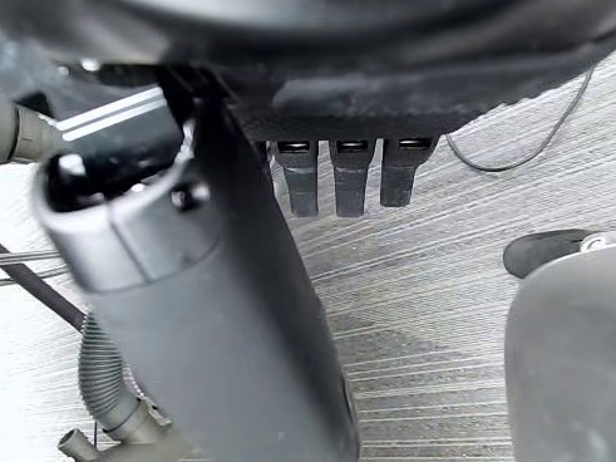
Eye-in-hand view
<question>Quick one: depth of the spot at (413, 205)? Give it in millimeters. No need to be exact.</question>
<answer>Depth: 627 mm.</answer>
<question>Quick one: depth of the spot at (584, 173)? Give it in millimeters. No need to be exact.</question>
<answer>Depth: 499 mm.</answer>
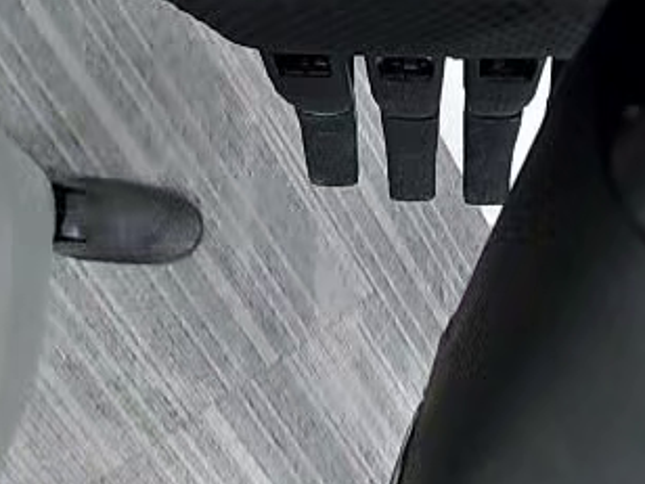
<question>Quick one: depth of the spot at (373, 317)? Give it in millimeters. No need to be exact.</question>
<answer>Depth: 616 mm.</answer>
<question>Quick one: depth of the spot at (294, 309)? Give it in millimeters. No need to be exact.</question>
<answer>Depth: 598 mm.</answer>
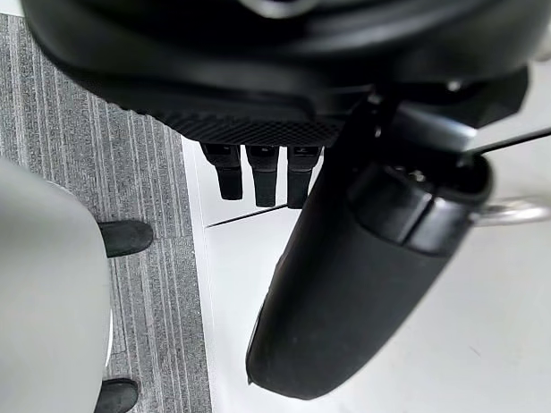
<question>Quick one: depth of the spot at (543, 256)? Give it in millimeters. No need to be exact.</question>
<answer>Depth: 92 mm.</answer>
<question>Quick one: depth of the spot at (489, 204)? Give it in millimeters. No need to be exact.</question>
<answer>Depth: 103 mm.</answer>
